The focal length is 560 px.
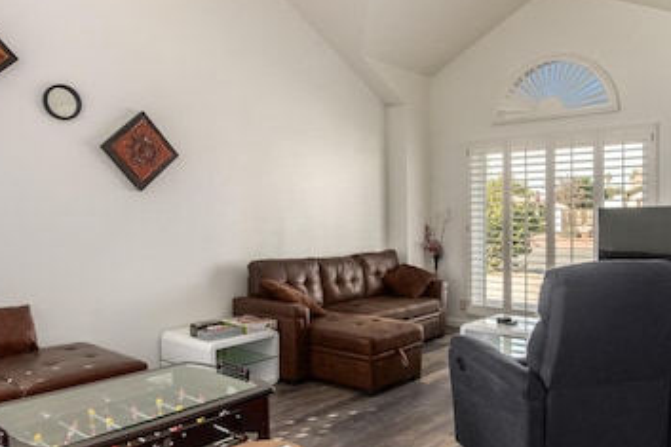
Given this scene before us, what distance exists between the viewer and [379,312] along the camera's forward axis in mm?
4967

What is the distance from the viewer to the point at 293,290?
4.77 meters

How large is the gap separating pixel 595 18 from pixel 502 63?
105cm

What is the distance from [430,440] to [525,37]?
177 inches

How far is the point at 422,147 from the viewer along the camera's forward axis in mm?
6703

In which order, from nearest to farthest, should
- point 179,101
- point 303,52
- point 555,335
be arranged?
point 555,335 < point 179,101 < point 303,52

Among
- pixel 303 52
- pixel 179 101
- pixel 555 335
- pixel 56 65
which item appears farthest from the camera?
pixel 303 52

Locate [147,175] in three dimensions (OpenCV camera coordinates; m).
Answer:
(-1.40, -0.36, 4.32)

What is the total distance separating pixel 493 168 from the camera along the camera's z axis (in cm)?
623

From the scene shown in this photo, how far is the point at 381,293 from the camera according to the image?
592 cm

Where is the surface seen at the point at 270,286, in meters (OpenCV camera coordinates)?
(-0.52, 0.52, 4.72)

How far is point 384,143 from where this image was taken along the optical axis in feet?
21.7

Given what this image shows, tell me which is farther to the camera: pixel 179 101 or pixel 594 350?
pixel 179 101

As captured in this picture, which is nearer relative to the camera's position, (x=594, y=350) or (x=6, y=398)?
(x=594, y=350)

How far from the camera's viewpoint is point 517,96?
6039 mm

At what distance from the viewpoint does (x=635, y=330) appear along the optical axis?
2336 mm

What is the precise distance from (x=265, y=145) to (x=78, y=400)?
312 cm

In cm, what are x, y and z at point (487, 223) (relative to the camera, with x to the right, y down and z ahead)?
(174, 0, 628)

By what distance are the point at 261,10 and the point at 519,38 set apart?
2803mm

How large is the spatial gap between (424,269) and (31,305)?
13.1 feet

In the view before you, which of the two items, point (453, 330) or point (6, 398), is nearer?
point (6, 398)

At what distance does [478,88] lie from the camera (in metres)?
6.33

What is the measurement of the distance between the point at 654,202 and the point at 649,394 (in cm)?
323
